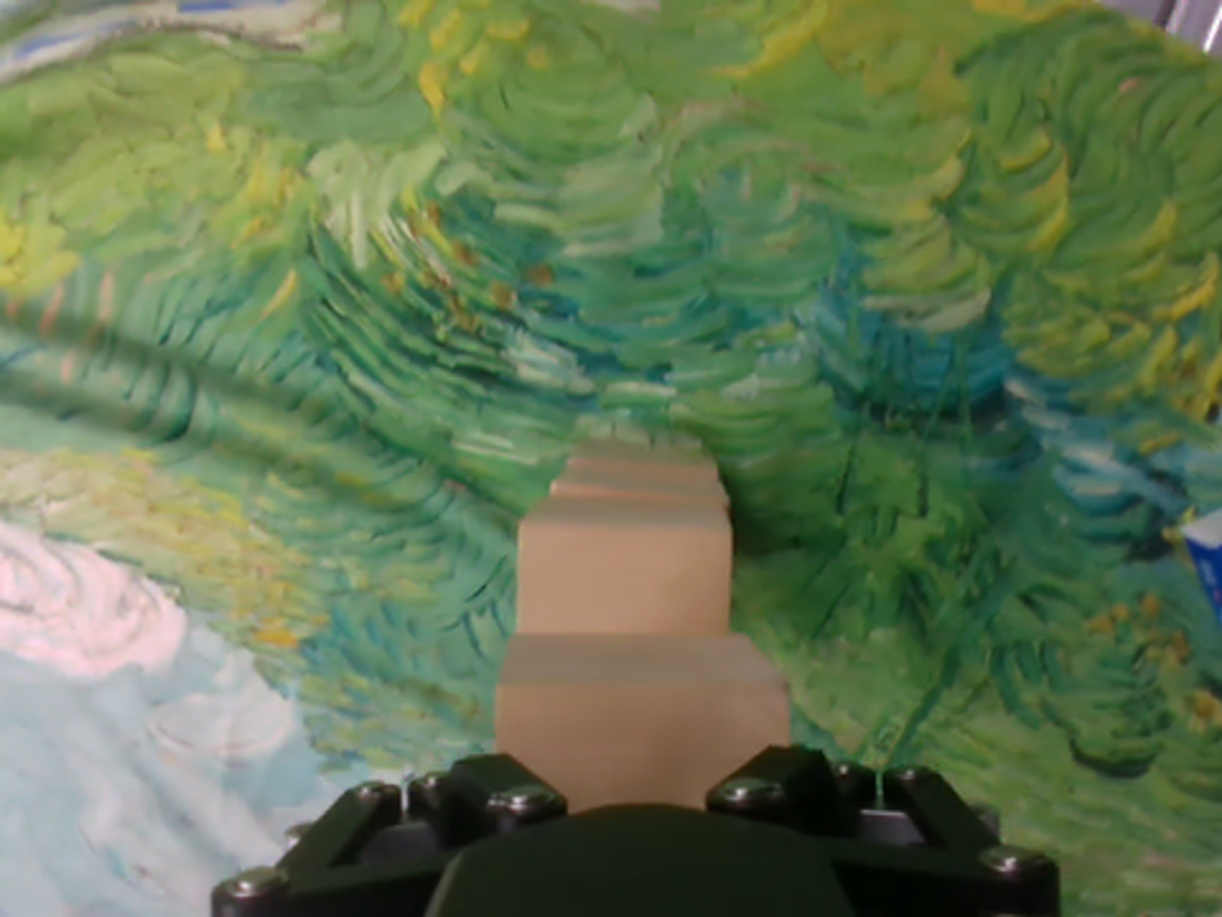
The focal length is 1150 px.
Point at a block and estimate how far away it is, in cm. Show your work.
Pixel: (625, 559)
Endpoints: (518, 564), (731, 564)
Size in pixels = 731 − 518 = 213 px
Physical size ≈ 6.0 cm
Depth = focal length × physical size / size in pixels = 1150 × 6.0 / 213 = 32.4 cm
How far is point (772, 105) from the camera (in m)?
0.543
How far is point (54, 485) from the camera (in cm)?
55.7
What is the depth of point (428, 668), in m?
0.562
